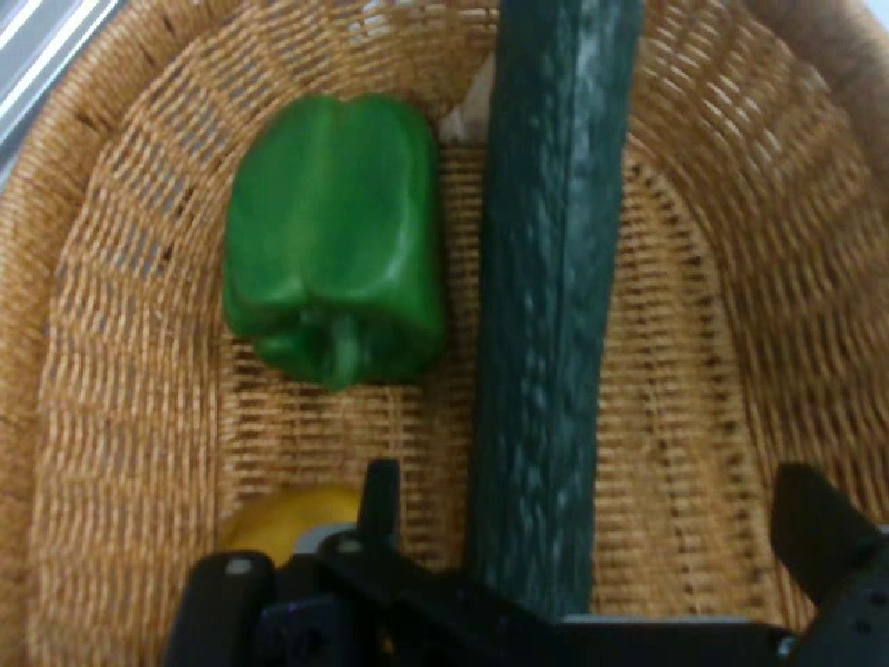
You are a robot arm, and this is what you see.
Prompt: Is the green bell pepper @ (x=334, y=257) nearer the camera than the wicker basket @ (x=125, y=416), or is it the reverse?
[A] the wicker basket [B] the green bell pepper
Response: [B] the green bell pepper

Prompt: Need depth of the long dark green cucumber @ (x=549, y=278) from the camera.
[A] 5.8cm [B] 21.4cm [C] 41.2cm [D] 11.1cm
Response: [B] 21.4cm

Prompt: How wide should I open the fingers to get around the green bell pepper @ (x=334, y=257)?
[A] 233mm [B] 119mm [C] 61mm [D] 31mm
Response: [C] 61mm

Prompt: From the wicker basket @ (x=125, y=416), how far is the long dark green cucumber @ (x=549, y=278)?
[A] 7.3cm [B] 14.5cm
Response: [B] 14.5cm

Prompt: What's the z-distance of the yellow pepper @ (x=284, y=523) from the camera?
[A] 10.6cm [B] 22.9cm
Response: [B] 22.9cm

